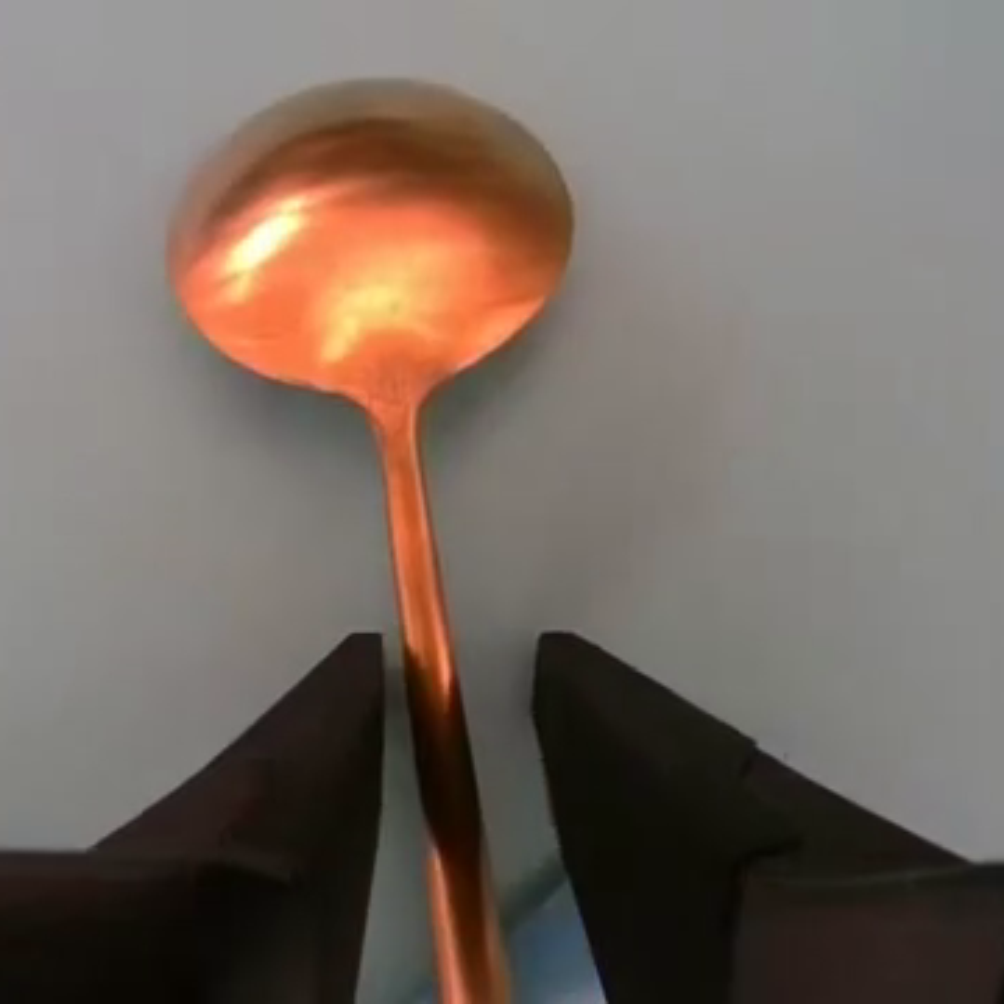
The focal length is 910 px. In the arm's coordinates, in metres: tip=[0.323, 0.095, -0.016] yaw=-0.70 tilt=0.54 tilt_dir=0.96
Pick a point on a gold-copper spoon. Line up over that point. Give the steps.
Gold-copper spoon: at (369, 249)
Spot straight below the gripper: (457, 668)
Gap right in the image ≈ -0.009 m
Gap up in the image ≈ 0.047 m
Image right, in the arm's axes = (cos(yaw), sin(yaw)) = (cos(-0.70), sin(-0.70)) = (0.765, -0.644)
Image up, in the arm's axes = (-sin(yaw), cos(yaw)) = (0.644, 0.765)
Move = gap right * image right + gap up * image up = -0.009 * (0.765, -0.644) + 0.047 * (0.644, 0.765) = (0.023, 0.042) m
Goal = tip + move = (0.323, 0.095) + (0.023, 0.042) = (0.346, 0.137) m
Distance to move = sqrt(0.023^2 + 0.042^2) = 0.048 m
Already lined up (within 0.02 m)? 0.048 >= 0.02, so no
